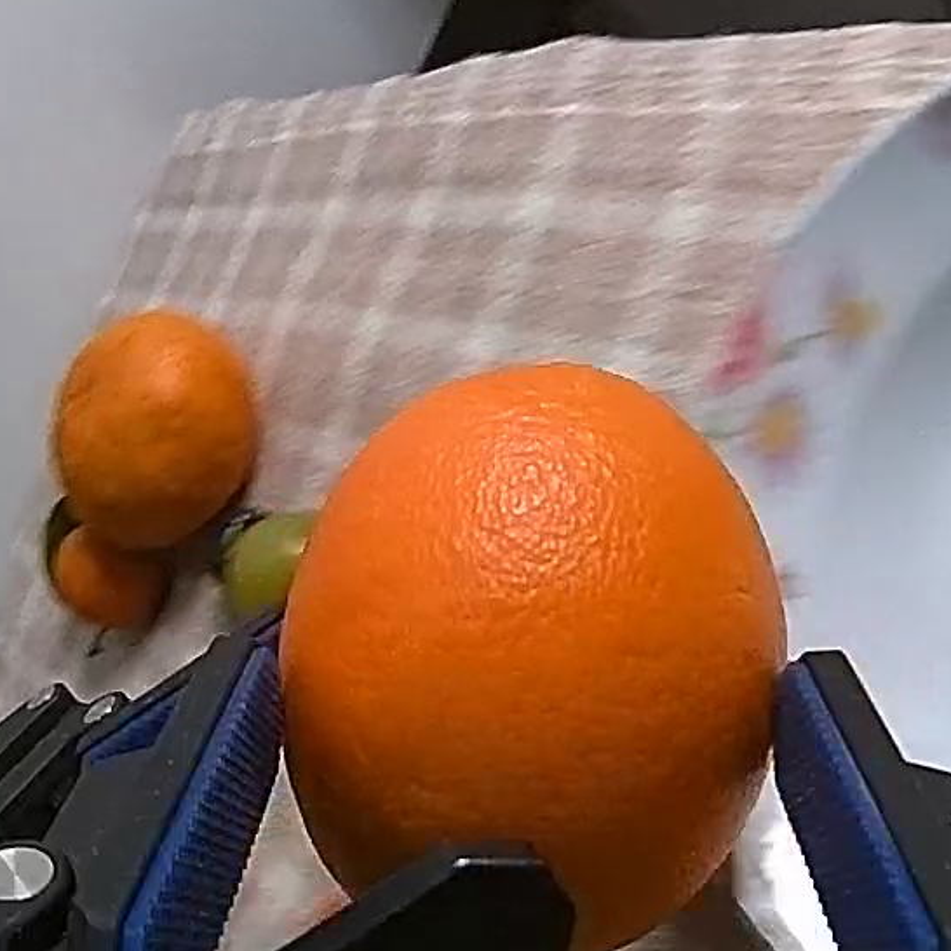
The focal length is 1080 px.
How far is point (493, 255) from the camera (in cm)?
29.5
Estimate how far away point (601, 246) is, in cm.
27.0
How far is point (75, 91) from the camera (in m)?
0.463
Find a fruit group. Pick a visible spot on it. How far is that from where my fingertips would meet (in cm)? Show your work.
Where the fingertips would meet: pixel (524, 690), depth ≈ 12.9 cm
Fruit group: pixel (155, 415), depth ≈ 30.3 cm
Forward = object depth − fingertip depth = 30.3 − 12.9 = 17.4 cm
Right of the fingertips ≈ -10.7 cm
Down from the fingertips ≈ -3.0 cm
Straight-line distance = √(forward² + right² + down²) = √(17.4² + (-10.7)² + (-3.0)²) = 20.6 cm
